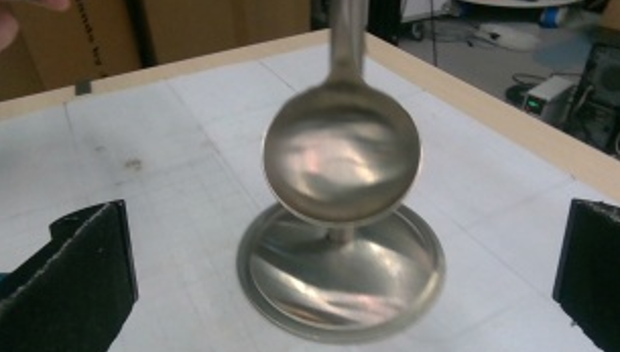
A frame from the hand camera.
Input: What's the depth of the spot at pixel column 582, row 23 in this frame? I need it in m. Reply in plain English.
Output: About 2.753 metres from the camera.
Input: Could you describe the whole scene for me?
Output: A shiny metal ladle hangs upright on a stand with a round metal base, placed on a white tabletop with a light wooden edge. Two dark gripper fingers reach in from the left and right, and part of someone's hand shows at the top left. Behind the table are cardboard boxes and some equipment with cables on the floor.
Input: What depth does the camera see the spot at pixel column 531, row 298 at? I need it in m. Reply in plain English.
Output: I'd estimate 0.277 metres.
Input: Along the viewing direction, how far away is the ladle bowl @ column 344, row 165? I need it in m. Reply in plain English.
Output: Maybe 0.256 metres.
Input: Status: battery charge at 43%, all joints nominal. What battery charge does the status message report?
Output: 43%
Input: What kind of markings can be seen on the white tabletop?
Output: The white surface has faint straight lines running across it and a small brownish smudge.
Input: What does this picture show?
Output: It shows a metal ladle on a round-based stand on a white table, seen between two dark gripper fingers.
